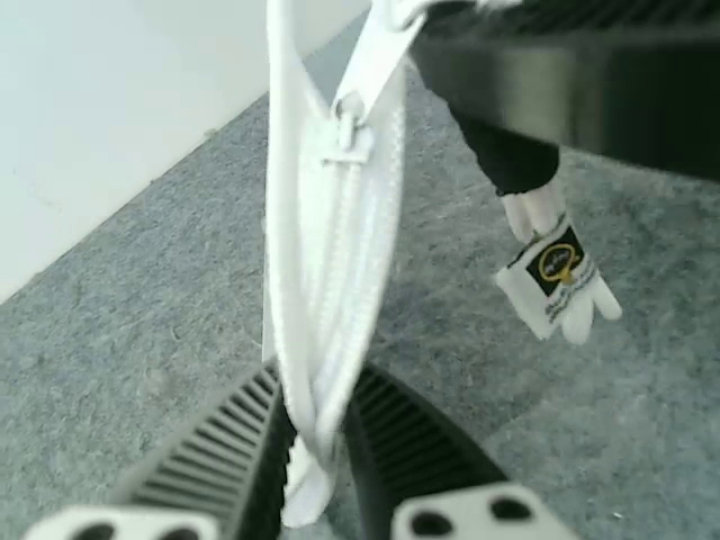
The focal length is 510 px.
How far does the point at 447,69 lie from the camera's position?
98 mm

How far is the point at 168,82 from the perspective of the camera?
409 mm

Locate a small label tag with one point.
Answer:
(555, 276)

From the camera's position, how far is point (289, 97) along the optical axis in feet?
0.329

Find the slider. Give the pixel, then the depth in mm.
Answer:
[349, 122], 98 mm

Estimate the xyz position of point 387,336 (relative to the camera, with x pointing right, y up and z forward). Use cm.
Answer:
(1.4, -3.0, 25.6)

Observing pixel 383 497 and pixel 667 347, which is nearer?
pixel 383 497

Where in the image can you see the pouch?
(325, 259)

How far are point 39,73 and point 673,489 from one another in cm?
43.3

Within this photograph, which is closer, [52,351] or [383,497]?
[383,497]

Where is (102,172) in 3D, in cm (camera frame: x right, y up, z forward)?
(-20.7, 8.4, 40.8)

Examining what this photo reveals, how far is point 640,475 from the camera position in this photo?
0.636ft

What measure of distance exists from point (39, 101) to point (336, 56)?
21.8 centimetres

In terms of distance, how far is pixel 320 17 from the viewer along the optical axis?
1.375 ft

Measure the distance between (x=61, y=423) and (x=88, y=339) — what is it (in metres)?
0.054

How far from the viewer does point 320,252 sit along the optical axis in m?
0.105

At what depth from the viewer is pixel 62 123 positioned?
37.4cm

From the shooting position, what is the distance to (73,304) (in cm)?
34.7

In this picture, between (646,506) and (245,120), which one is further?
(245,120)

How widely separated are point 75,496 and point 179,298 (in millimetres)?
120
